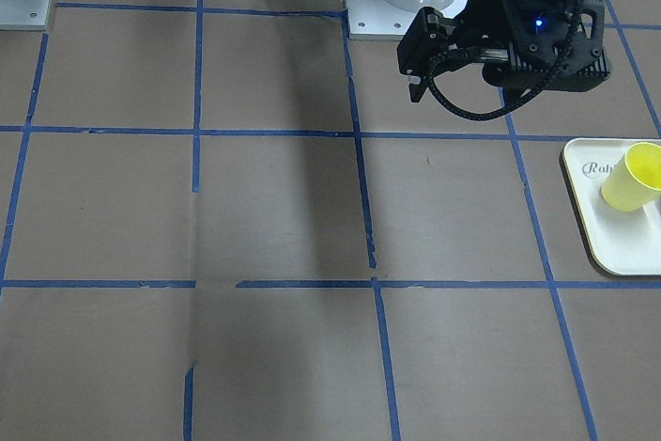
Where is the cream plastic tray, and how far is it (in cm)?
(637, 242), 91.0 cm
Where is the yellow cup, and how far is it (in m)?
(647, 170), 0.922 m
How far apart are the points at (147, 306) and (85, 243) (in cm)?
12.3
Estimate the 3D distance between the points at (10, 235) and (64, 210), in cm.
7.7
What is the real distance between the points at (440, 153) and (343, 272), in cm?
25.3
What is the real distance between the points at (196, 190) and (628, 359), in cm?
60.3
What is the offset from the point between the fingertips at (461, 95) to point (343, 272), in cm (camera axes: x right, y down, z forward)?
-7.8, 20.1, 24.0
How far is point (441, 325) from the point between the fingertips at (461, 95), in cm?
34.1
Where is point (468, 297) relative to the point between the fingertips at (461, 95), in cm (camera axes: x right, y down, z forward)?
8.7, 23.4, 23.4
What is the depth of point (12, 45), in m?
1.04
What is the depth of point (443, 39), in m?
0.54
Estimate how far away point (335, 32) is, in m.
1.08
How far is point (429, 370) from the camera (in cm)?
81.1
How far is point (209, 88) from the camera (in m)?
1.01
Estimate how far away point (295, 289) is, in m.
0.85
